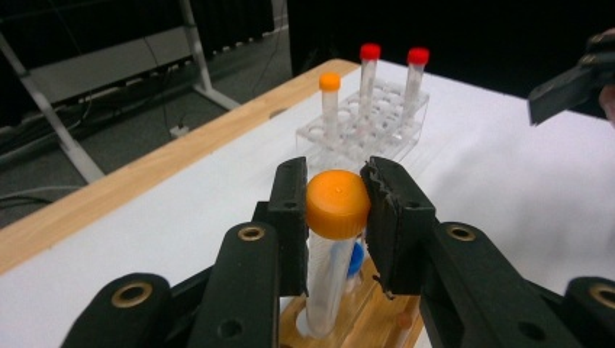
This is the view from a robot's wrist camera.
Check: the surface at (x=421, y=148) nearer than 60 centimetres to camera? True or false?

true

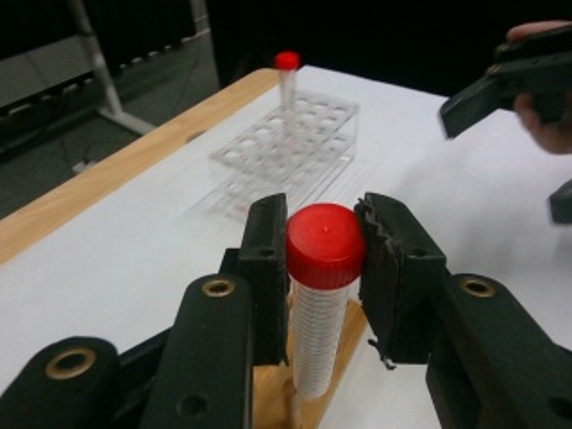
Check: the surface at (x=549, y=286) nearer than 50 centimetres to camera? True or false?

true

